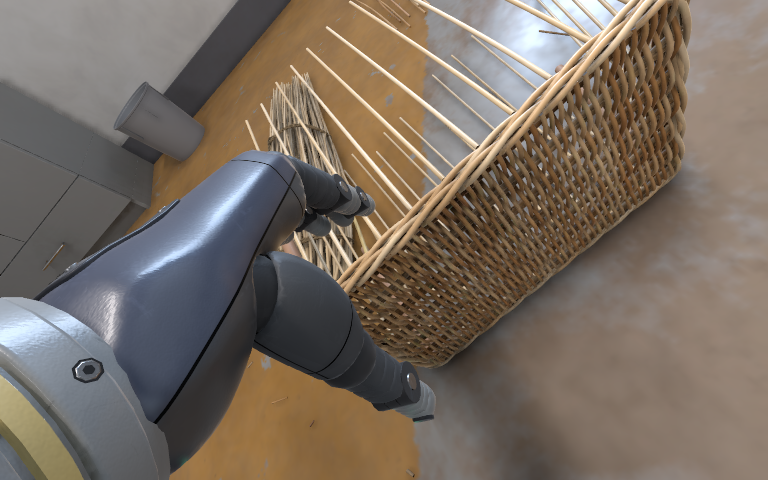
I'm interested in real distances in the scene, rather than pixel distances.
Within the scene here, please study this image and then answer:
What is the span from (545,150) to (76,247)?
2.008m

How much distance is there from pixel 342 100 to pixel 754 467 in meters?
1.022

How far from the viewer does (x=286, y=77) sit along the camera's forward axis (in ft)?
4.361

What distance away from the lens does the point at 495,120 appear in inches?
25.71

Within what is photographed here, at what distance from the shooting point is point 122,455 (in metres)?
0.054

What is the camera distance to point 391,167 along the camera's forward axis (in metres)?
0.760

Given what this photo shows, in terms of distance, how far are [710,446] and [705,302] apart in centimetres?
14.0

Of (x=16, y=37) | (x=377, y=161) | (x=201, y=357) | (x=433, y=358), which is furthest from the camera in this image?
(x=16, y=37)

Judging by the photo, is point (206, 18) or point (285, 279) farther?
point (206, 18)

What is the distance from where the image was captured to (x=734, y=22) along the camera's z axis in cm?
48.0

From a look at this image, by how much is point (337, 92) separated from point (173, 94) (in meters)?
1.170

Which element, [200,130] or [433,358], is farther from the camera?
[200,130]

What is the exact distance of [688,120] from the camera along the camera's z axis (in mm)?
463

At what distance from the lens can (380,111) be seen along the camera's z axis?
2.886 feet

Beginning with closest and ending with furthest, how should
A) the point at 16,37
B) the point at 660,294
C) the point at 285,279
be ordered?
1. the point at 285,279
2. the point at 660,294
3. the point at 16,37

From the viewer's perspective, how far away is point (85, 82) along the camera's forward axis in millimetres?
1594

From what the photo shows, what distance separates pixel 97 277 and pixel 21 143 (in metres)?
1.848

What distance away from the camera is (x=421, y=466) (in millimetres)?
479

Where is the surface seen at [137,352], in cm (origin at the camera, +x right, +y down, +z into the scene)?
(-4.4, 2.0, 6.4)

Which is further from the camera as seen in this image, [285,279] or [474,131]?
[474,131]

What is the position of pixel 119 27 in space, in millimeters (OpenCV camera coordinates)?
(-1133, -911, 1523)

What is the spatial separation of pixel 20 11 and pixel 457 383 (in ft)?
6.772

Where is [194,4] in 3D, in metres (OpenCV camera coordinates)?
(-0.839, -1.042, 1.573)
